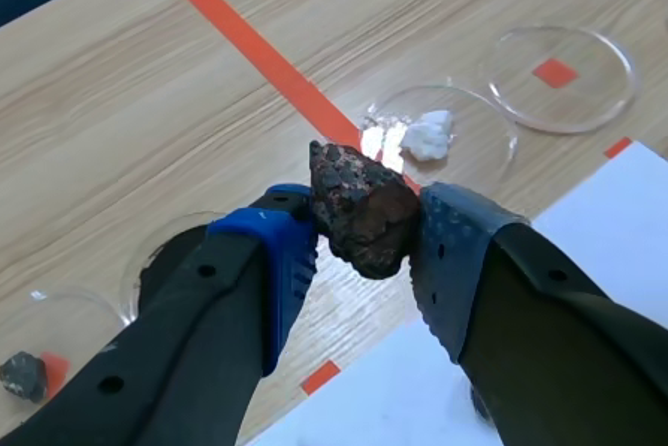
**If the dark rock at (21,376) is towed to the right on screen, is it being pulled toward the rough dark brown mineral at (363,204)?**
yes

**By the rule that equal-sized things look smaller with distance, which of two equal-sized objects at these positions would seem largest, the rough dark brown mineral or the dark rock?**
the rough dark brown mineral

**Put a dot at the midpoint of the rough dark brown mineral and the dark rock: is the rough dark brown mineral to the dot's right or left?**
right

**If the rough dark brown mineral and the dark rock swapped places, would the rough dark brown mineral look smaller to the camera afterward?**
yes

